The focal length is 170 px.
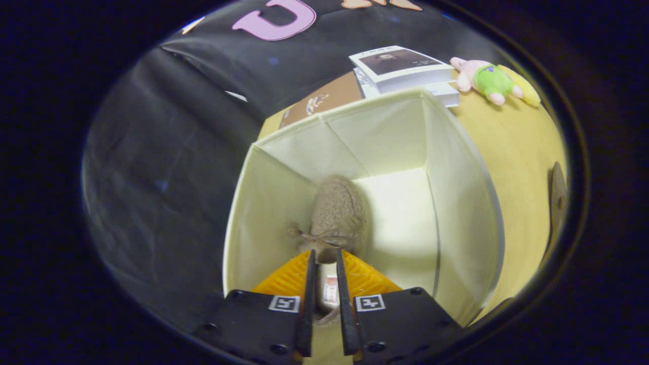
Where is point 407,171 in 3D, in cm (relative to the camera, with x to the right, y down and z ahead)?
(11.4, -3.0, 22.2)

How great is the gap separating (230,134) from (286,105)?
34.0cm

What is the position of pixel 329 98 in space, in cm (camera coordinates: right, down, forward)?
(0.1, -24.5, 33.7)

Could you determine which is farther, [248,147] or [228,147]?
[248,147]

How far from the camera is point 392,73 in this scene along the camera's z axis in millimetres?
210

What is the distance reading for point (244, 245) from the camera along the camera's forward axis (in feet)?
0.507

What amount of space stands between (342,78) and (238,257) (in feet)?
1.575

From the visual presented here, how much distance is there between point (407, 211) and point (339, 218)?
97mm

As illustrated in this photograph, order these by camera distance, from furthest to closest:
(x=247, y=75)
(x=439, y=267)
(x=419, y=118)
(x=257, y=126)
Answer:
(x=257, y=126)
(x=247, y=75)
(x=439, y=267)
(x=419, y=118)

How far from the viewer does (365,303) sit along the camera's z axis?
57 mm

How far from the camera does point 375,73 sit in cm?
23.2

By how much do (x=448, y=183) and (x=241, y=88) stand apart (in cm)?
93.5

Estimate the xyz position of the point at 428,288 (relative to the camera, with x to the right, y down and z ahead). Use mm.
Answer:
(131, 150, 150)

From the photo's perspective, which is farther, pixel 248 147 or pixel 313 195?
pixel 248 147

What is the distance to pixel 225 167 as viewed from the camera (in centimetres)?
56.8

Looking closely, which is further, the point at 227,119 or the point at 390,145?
the point at 227,119

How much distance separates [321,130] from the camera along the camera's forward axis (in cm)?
16.0

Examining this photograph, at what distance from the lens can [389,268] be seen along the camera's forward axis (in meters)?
0.193

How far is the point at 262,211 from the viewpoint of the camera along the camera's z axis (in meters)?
0.187

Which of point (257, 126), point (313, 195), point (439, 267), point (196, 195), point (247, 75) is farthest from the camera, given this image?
point (257, 126)

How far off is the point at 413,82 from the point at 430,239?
29.2 centimetres

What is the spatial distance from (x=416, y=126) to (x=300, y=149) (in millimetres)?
134

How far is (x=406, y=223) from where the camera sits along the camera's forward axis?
20.4 centimetres
